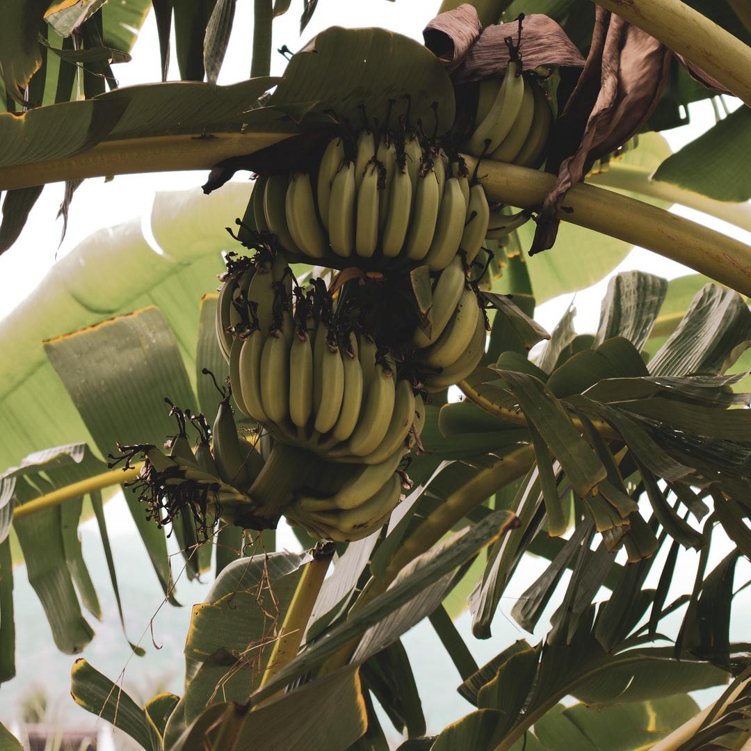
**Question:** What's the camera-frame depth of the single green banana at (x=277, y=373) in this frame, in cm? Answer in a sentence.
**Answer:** The distance between the lens and the single green banana at (x=277, y=373) is 159.7 cm.

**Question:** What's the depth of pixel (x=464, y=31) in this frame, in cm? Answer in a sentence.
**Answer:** The distance between the lens and pixel (x=464, y=31) is 167.9 cm.

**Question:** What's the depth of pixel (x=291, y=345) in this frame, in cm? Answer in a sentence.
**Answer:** The distance between the lens and pixel (x=291, y=345) is 161.6 cm.

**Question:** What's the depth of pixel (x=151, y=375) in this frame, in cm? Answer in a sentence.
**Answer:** The distance between the lens and pixel (x=151, y=375) is 221.0 cm.

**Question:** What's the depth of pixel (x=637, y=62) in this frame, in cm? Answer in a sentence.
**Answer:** The distance between the lens and pixel (x=637, y=62) is 174.3 cm.

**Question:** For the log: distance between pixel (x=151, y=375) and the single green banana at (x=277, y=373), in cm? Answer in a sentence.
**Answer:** Pixel (x=151, y=375) and the single green banana at (x=277, y=373) are 70.1 cm apart.

